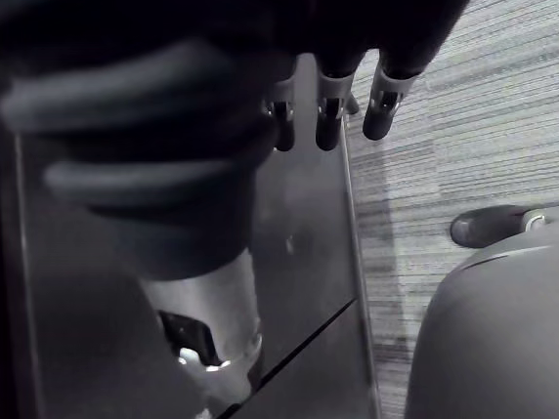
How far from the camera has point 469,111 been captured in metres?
0.558

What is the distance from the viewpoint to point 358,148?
660 mm

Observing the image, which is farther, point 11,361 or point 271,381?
point 271,381

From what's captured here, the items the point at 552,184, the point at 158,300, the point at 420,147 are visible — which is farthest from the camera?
the point at 420,147

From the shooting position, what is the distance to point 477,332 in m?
0.125

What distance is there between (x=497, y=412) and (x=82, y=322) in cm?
15.1

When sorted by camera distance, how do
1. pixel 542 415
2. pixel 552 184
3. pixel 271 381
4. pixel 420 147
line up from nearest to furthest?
pixel 542 415, pixel 271 381, pixel 552 184, pixel 420 147

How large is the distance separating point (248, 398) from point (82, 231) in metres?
0.146

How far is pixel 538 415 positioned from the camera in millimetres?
89

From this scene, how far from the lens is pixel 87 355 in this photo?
0.109 meters

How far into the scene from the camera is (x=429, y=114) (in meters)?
0.592

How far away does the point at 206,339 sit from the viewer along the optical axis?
0.073 metres

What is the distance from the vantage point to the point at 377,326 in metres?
0.616

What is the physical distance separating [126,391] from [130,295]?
0.039m

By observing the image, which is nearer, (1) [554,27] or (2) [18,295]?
(2) [18,295]

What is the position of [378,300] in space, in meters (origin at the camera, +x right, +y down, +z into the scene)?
(0.211, 0.193, 0.618)

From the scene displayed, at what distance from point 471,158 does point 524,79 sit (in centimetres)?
15.5

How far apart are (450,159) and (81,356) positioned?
631mm

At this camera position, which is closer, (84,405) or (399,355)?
(84,405)

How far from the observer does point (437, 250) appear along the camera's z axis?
57.0 cm

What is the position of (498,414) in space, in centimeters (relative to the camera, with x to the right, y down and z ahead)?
(7.5, 7.0, 9.6)

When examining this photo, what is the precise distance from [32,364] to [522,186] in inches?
25.98

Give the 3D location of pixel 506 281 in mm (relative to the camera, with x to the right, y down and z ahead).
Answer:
(112, 36, 143)
